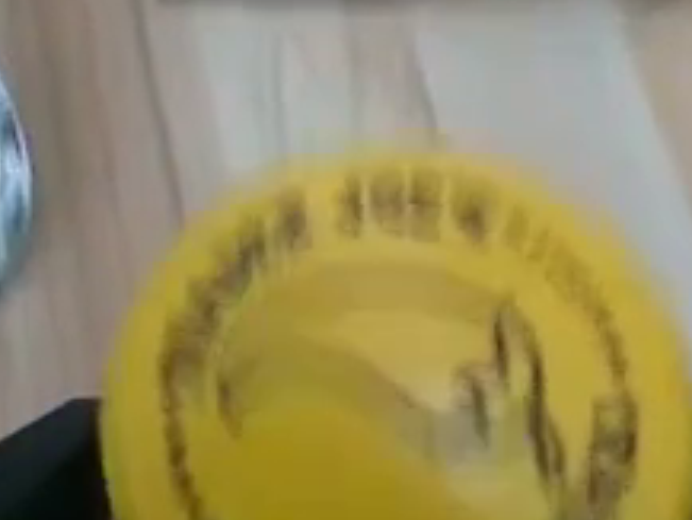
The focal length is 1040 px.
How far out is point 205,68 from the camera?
217 mm

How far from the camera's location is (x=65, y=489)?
0.09 metres

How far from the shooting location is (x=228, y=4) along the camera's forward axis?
0.22m

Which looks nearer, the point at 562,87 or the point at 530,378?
the point at 530,378

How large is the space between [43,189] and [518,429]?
0.481 feet

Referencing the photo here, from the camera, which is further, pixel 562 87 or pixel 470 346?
pixel 562 87

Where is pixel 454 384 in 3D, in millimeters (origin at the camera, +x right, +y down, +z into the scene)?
(9, 10, 84)

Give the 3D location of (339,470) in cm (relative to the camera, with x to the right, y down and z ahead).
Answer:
(-0.1, 1.6, 8.1)

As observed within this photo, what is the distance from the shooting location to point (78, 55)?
217 mm

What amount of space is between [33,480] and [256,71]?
146 mm

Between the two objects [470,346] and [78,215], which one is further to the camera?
[78,215]

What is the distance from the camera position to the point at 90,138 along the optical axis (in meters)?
0.21

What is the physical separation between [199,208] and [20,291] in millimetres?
38

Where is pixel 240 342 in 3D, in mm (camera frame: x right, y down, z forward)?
(-9, 7, 85)

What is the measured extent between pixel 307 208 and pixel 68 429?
31mm

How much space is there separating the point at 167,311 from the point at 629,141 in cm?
14.9

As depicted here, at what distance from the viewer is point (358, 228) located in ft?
0.29

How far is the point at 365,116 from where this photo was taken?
214 mm

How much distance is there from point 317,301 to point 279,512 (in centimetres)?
1.7

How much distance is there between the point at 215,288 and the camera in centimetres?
8.7

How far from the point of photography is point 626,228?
20.7cm
